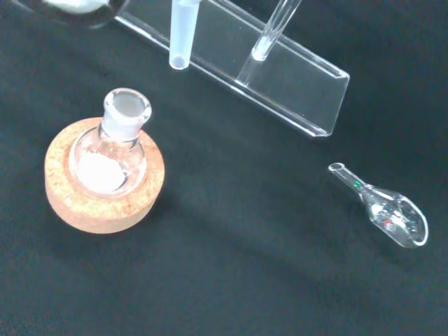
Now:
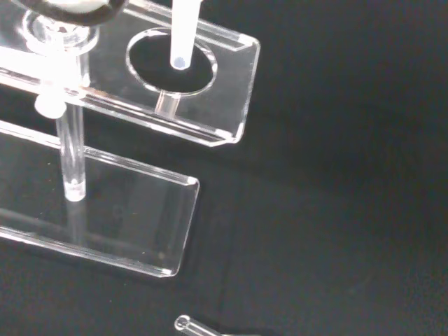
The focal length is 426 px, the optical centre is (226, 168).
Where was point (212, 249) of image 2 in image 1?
[356, 128]
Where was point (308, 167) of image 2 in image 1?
[433, 94]
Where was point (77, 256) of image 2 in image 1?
[258, 99]
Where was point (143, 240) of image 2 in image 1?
[306, 104]
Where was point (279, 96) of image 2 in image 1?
[412, 36]
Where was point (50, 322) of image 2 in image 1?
[239, 137]
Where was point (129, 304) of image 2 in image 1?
[294, 144]
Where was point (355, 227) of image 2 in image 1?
out of view
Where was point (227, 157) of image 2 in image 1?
[370, 67]
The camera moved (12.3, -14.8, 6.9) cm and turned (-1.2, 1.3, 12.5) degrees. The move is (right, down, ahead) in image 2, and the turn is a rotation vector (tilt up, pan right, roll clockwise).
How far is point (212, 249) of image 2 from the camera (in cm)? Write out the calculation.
In image 1: (356, 128)
Lens distortion: small
Corrected for the turn = (356, 128) rotated by (1.2, -1.3, -12.5) degrees = (333, 93)
Parallax in y = 93 - 249 = -156 px
Pixels from centre = 93 - 168 = -75 px
Depth = (focal length * move down - pixels from centre * move ahead) / parallax = (426 * (-14.8) - (-75) * 6.9) / (-156) = (-6304.8 - (-517.5)) / (-156) = -5787.3 / (-156) = 37.1 cm
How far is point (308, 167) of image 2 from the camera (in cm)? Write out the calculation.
In image 1: (433, 94)
Lens distortion: small
Corrected for the turn = (433, 94) rotated by (1.2, -1.3, -12.5) degrees = (401, 44)
Parallax in y = 44 - 167 = -123 px
Pixels from centre = 44 - 168 = -124 px
Depth = (focal length * move down - pixels from centre * move ahead) / parallax = (426 * (-14.8) - (-124) * 6.9) / (-123) = (-6304.8 - (-855.6)) / (-123) = -5449.2 / (-123) = 44.3 cm
